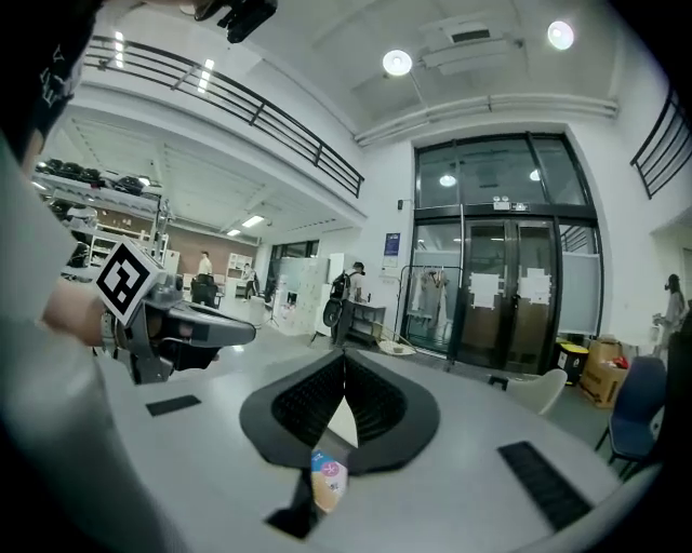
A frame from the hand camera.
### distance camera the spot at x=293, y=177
212.7 cm

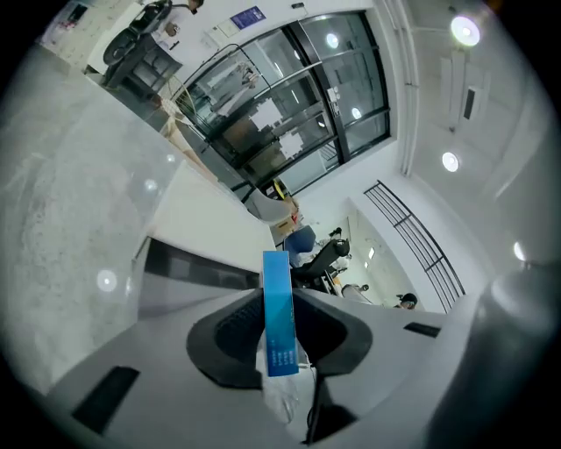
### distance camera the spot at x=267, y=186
338.5 cm

